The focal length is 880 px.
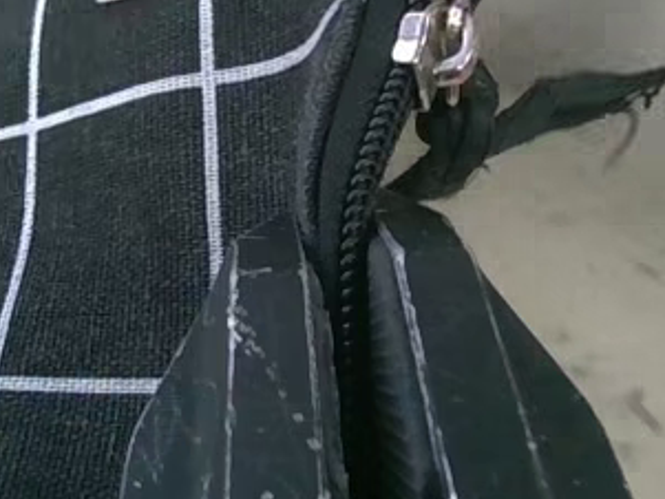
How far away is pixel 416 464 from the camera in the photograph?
0.06 meters

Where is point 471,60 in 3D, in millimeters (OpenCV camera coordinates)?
(15, -21, 96)

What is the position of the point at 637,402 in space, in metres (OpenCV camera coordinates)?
(0.053, 0.027, 0.159)

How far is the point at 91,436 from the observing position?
10.7cm

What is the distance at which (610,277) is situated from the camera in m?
0.17

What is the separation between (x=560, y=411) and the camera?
6.7 cm

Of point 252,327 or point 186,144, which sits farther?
point 186,144

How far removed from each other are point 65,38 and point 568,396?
105 millimetres

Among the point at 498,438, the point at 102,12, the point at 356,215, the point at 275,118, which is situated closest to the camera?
the point at 498,438

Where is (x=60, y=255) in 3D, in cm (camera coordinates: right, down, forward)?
(-3.9, 0.1, 12.1)

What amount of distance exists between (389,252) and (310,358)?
1.5cm

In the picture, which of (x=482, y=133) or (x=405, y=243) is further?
(x=482, y=133)

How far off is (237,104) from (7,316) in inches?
1.77

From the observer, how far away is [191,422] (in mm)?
64

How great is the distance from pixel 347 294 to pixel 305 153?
0.02 metres

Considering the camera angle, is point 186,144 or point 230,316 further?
point 186,144

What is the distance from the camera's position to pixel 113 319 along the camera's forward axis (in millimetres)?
112

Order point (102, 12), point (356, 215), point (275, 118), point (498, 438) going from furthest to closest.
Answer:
point (102, 12)
point (275, 118)
point (356, 215)
point (498, 438)

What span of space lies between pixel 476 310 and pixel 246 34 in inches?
2.32

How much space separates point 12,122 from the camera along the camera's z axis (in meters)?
0.14

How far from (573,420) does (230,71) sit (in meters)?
0.07

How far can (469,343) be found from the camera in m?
0.07

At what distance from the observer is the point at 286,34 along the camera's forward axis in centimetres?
10.9
